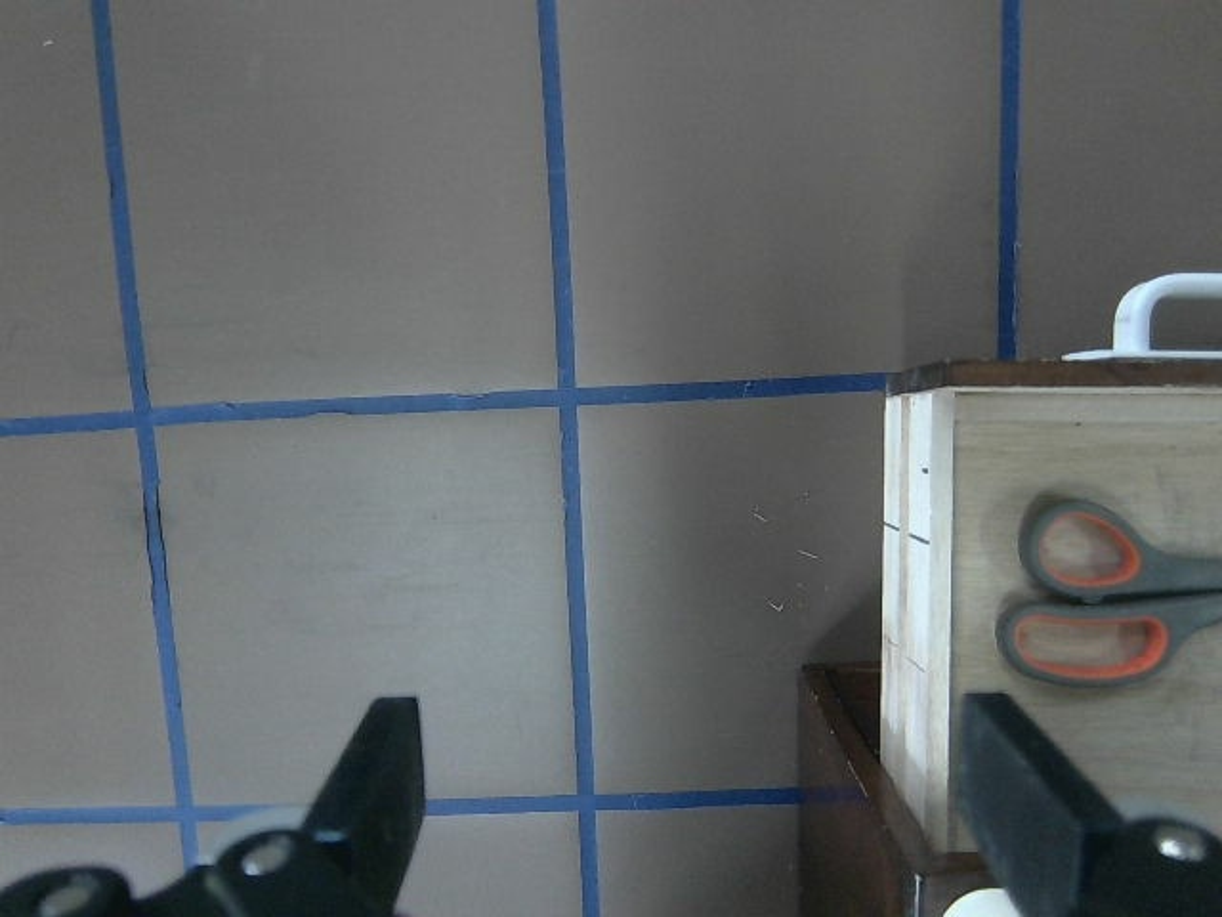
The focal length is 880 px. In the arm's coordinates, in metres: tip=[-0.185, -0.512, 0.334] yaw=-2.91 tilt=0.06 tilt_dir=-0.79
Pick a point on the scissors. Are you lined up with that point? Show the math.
Scissors: at (1142, 600)
Where the gripper would land: (658, 529)
Offset right in the image ≈ 0.193 m
Offset up in the image ≈ -0.011 m
Image right, in the arm's axes = (cos(yaw), sin(yaw)) = (cos(-2.91), sin(-2.91)) = (-0.973, -0.230)
Image up, in the arm's axes = (-sin(yaw), cos(yaw)) = (0.230, -0.973)
Move = offset right × image right + offset up × image up = 0.193 × (-0.973, -0.230) + (-0.011) × (0.230, -0.973) = (-0.190, -0.034) m
Target = tip + move = (-0.185, -0.512) + (-0.190, -0.034) = (-0.375, -0.546) m
Length of the move = √((-0.190)² + (-0.034)²) = 0.193 m
Lined up (within 0.02 m)? 0.193 ≥ 0.02, so no
